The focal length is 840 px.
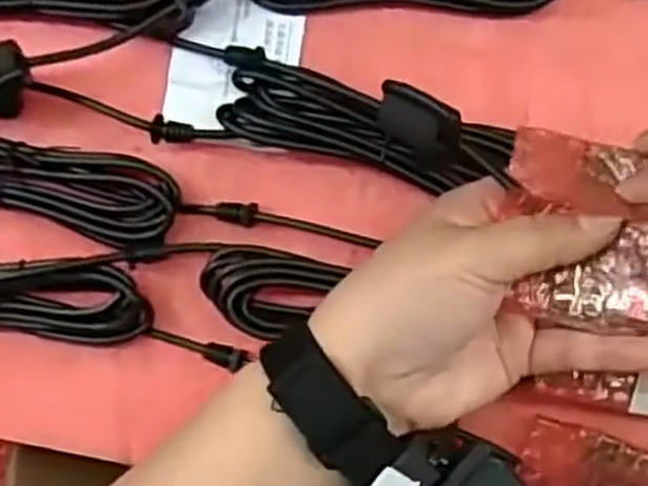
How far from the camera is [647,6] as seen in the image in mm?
381

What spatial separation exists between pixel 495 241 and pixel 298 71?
138 mm

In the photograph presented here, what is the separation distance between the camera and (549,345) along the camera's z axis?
311mm

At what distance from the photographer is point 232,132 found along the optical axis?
0.389 metres

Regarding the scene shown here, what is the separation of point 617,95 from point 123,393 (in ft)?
0.872

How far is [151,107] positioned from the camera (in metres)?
0.406

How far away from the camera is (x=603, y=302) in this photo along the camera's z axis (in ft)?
0.984

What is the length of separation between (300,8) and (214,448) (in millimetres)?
217

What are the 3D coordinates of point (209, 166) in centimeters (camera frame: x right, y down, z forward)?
(-5.3, -3.5, 40.8)

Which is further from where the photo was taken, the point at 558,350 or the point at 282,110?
the point at 282,110

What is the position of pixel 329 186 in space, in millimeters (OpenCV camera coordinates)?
(4, -26, 398)

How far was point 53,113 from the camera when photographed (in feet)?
1.392

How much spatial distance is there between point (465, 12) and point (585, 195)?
13.5 centimetres

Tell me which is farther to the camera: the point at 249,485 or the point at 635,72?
the point at 635,72

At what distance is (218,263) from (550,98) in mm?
169

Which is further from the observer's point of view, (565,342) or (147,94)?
(147,94)

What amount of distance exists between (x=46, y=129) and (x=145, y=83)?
0.054 m

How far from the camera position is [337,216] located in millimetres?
395

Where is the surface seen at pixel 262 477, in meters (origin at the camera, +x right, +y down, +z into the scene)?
(-0.020, 0.080, 0.286)

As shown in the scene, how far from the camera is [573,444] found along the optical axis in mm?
360

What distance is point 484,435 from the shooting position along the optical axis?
0.379 meters

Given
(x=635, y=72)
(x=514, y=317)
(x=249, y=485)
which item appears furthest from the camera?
(x=635, y=72)

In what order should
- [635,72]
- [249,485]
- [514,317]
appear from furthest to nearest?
[635,72] → [514,317] → [249,485]
